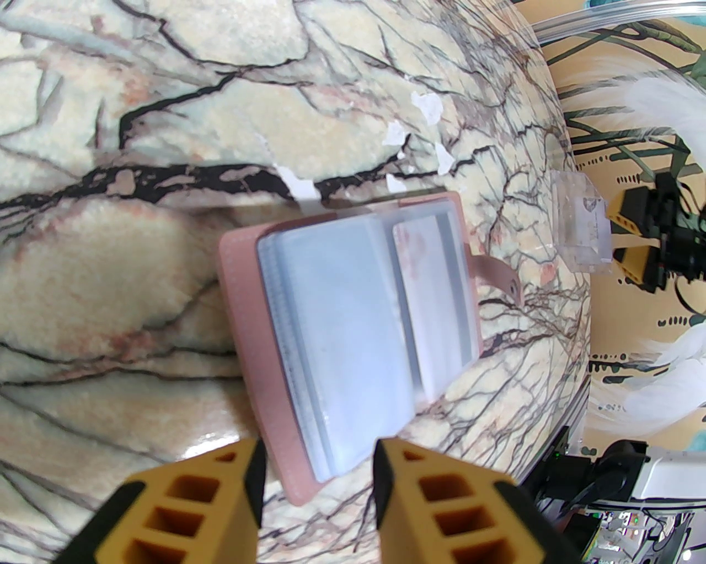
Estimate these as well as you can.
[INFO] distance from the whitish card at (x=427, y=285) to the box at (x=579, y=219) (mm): 362
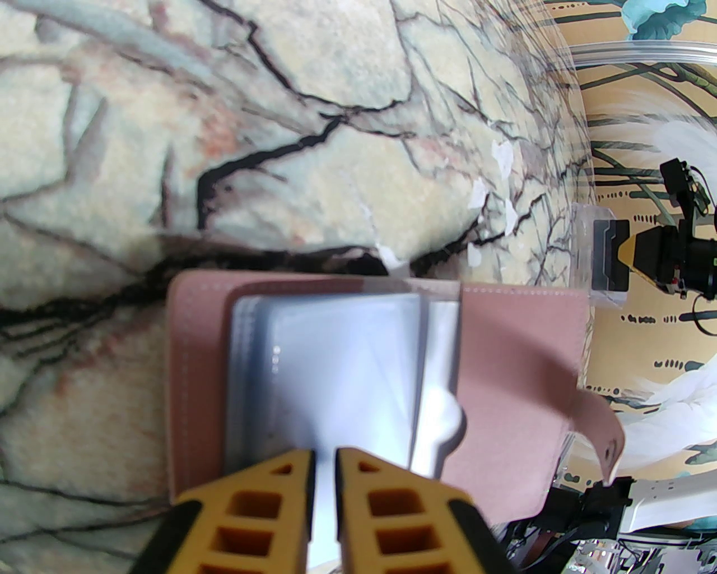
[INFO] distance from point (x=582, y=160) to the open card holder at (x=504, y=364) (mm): 476
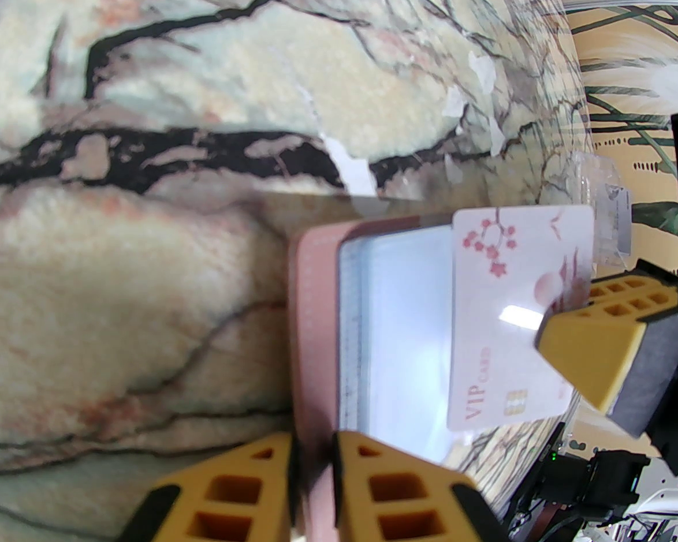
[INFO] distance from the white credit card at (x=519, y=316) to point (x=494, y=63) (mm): 147
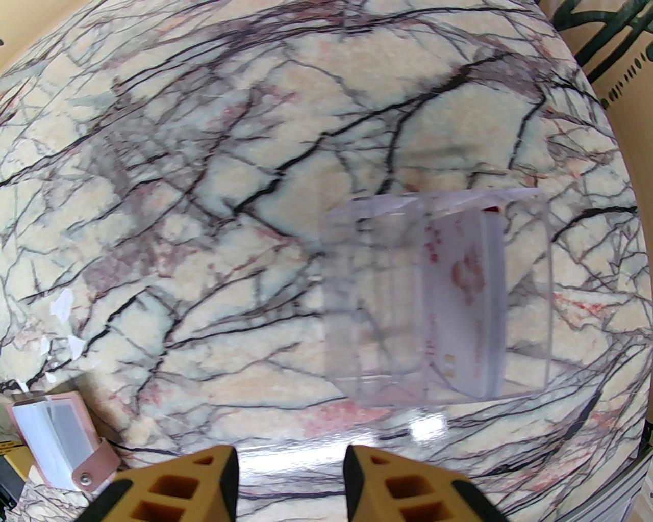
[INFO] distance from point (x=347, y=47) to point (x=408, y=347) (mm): 213
